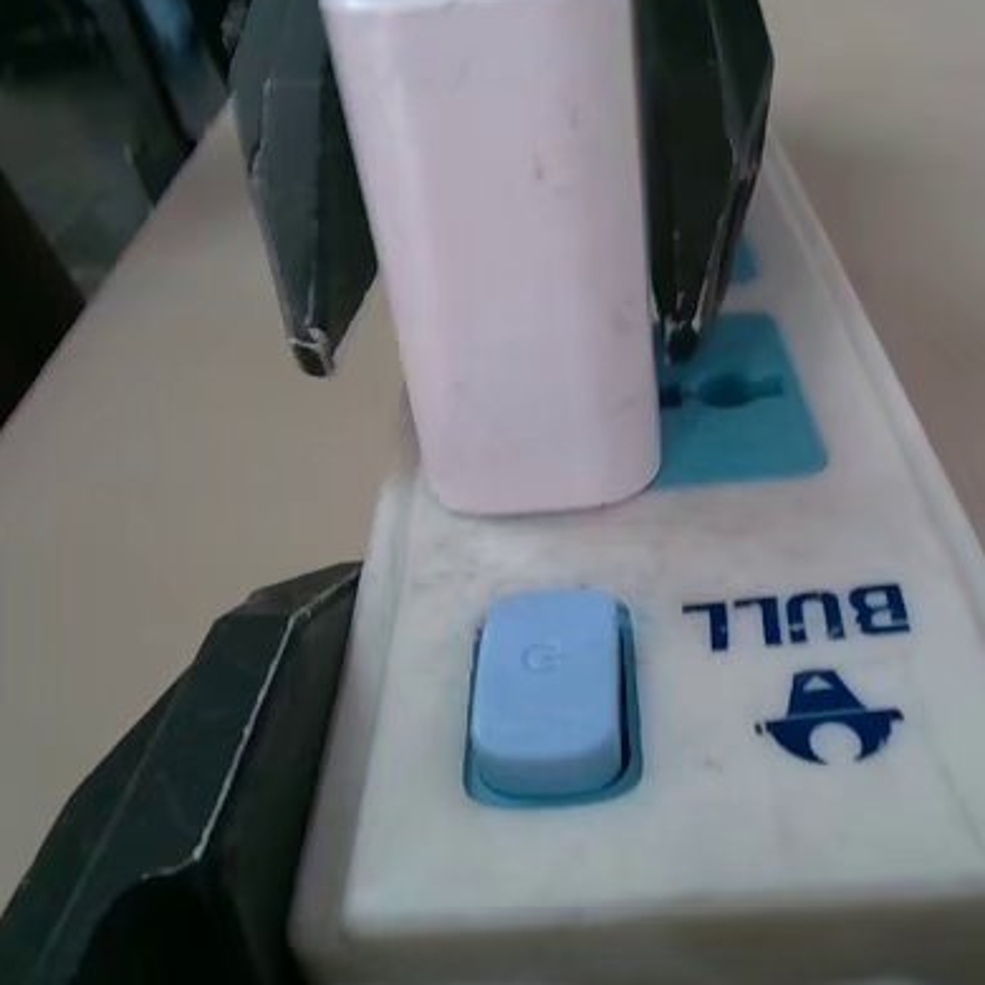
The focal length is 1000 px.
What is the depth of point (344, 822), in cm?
6.8
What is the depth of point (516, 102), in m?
0.074
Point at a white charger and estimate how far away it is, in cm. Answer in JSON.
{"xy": [481, 23], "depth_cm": 7.2}
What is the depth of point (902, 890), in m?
0.063
